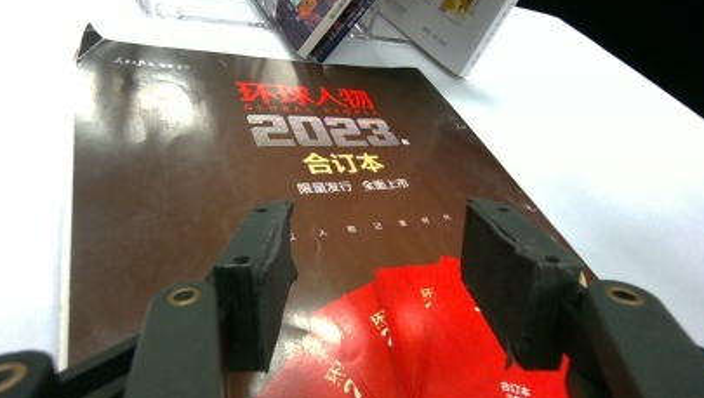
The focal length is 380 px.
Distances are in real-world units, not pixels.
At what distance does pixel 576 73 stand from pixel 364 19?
26.1 centimetres

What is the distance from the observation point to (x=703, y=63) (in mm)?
779

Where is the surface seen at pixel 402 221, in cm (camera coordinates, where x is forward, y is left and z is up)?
(16.1, -2.1, -1.0)

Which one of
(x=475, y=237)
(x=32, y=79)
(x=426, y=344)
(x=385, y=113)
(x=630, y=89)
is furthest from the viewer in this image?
(x=630, y=89)

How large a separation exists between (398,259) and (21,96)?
16.4cm

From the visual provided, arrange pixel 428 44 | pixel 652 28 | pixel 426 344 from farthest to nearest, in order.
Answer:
pixel 652 28 → pixel 428 44 → pixel 426 344

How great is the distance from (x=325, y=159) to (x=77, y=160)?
0.310 ft

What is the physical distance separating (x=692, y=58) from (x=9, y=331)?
1105 mm

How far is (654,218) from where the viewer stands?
9.79 inches

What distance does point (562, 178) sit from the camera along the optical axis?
0.245 metres

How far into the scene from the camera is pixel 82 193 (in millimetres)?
121

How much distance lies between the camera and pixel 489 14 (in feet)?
0.871

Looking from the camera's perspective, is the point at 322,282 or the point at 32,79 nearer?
the point at 322,282

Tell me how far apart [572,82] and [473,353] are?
36.5 cm

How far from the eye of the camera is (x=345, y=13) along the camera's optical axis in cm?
22.0

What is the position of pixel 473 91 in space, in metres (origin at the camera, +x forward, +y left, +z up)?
(0.295, -0.095, 0.084)

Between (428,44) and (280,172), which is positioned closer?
(280,172)

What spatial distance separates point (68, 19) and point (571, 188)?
302 mm

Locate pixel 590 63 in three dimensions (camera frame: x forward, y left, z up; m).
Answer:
(0.468, -0.295, 0.168)

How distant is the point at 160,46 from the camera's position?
0.626ft

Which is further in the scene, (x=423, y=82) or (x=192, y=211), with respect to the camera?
(x=423, y=82)

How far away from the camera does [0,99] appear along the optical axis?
0.472 ft

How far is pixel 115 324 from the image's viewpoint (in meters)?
0.098
